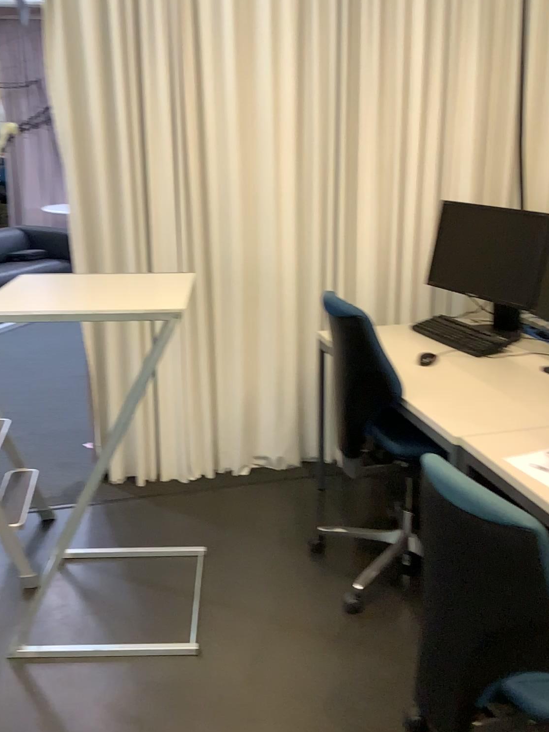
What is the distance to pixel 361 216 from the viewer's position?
3465 mm

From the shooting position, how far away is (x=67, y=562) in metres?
2.82

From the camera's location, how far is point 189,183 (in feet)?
10.7

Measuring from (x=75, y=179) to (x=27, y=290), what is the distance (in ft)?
3.36

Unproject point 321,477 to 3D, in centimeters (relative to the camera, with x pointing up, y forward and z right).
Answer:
(-50, 353, 21)

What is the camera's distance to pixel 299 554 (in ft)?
9.89

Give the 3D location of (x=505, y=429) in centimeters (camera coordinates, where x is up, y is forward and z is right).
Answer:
(-18, 228, 66)

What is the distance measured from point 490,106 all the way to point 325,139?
797 mm

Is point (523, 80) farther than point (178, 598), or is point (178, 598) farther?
point (523, 80)

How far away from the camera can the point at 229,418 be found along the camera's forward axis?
3.63 m

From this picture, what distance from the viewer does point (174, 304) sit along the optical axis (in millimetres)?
2244

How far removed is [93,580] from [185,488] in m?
0.84

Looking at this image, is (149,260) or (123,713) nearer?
(123,713)

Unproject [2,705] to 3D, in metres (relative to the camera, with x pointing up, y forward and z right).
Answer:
(-0.96, 2.23, -0.77)

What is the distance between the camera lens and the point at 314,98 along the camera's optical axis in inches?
129

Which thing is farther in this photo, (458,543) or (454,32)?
(454,32)

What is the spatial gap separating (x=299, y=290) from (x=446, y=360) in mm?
890

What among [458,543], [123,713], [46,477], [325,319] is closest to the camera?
[458,543]

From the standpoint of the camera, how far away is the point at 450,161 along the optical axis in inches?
138

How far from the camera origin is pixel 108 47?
300 centimetres

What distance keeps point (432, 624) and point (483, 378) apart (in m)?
1.19

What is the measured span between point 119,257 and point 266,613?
1.60 m

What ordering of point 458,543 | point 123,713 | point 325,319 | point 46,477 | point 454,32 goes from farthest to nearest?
point 46,477 > point 454,32 > point 325,319 > point 123,713 > point 458,543
